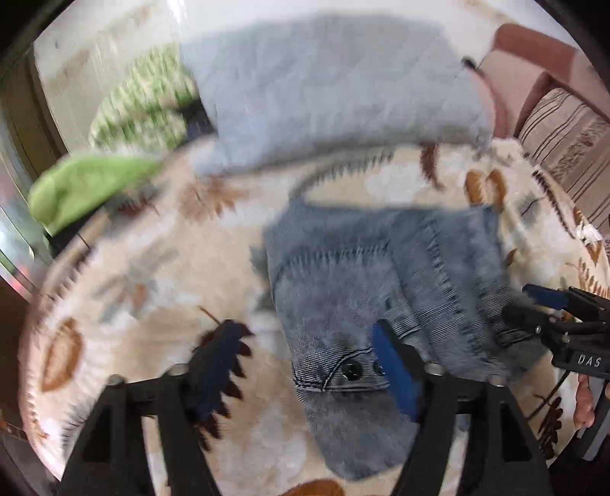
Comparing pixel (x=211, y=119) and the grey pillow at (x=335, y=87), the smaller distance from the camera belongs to the grey pillow at (x=335, y=87).
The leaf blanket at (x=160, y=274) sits 253 millimetres from the camera.
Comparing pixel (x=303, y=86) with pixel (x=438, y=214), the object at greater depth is pixel (x=303, y=86).
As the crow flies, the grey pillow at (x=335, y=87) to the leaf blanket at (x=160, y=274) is 403 millimetres.
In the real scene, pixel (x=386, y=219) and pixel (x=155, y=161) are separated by 446 millimetres, point to point.
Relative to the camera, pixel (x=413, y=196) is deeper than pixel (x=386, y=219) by 104 millimetres.
